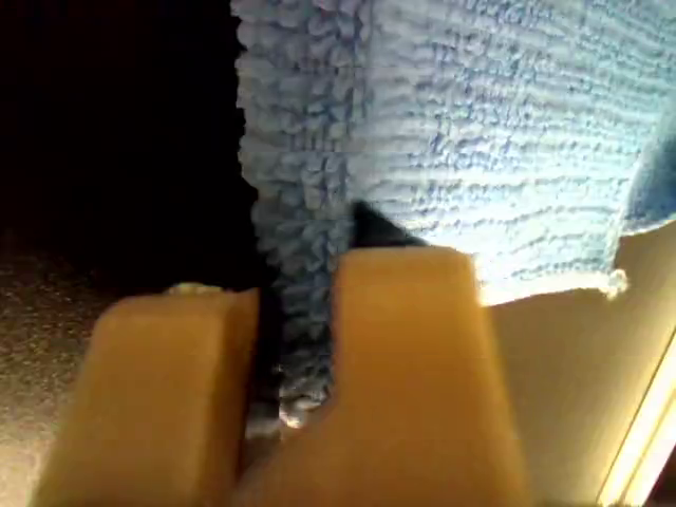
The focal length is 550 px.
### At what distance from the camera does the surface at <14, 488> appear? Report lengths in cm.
10.9

